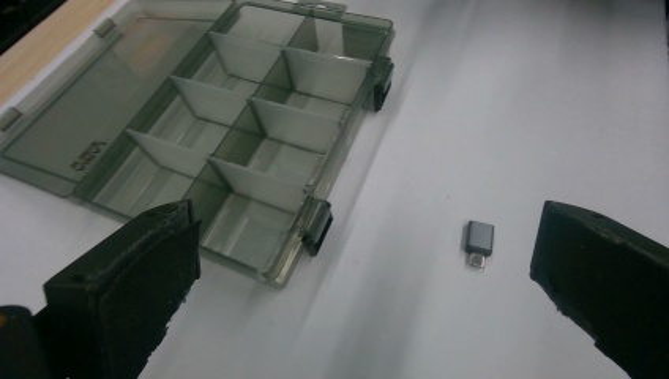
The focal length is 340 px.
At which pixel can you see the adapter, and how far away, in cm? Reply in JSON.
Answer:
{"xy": [477, 240], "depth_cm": 19.9}

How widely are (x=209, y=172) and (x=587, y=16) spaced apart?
33.7cm

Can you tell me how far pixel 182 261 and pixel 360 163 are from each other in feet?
0.564

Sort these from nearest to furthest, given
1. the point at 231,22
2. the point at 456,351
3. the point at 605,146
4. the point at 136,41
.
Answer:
1. the point at 456,351
2. the point at 605,146
3. the point at 231,22
4. the point at 136,41

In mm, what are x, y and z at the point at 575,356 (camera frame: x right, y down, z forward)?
(124, 86, 176)

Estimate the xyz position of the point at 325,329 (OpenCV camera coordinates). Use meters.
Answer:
(-0.005, 0.077, 0.190)

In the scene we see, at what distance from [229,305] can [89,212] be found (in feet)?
0.413

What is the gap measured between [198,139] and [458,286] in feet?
0.677

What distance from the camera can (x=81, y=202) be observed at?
0.644ft

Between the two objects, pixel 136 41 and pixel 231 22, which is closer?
pixel 231 22

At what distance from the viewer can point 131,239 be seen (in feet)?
0.217

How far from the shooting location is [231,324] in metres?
0.195

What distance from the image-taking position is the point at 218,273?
8.21 inches

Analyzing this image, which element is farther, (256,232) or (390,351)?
(256,232)

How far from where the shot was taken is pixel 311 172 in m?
0.237

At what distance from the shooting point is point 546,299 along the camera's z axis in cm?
19.0

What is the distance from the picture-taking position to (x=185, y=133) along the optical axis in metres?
0.261

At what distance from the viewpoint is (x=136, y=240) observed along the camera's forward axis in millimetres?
66
